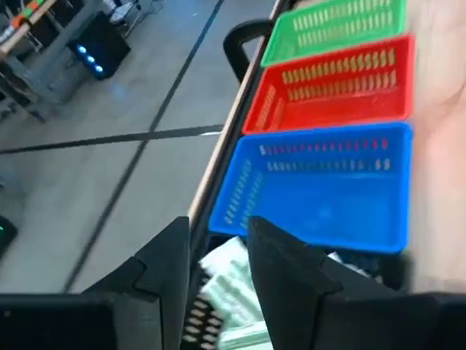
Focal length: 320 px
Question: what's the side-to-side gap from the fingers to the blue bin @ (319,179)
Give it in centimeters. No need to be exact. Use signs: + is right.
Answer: +12

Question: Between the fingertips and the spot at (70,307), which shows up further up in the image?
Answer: the fingertips

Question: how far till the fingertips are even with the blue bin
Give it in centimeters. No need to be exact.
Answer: 20

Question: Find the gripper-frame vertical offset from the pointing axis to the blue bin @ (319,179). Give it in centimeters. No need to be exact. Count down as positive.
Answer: +6

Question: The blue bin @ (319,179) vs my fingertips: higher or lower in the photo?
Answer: higher

